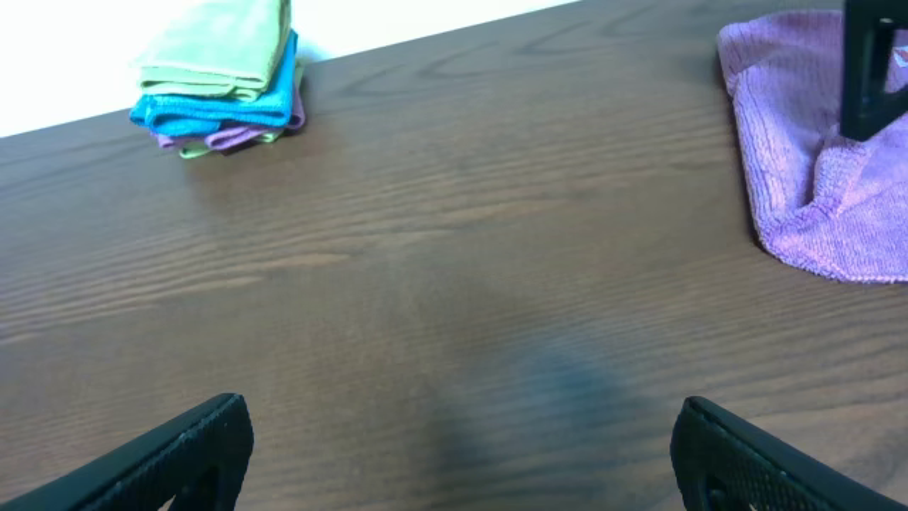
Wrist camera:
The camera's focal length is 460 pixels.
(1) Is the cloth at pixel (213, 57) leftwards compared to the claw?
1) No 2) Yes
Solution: 2
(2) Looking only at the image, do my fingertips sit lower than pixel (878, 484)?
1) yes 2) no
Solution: 2
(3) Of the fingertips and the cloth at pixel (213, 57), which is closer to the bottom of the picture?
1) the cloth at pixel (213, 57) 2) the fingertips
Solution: 2
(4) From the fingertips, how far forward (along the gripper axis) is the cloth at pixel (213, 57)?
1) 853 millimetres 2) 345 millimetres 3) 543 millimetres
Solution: 2
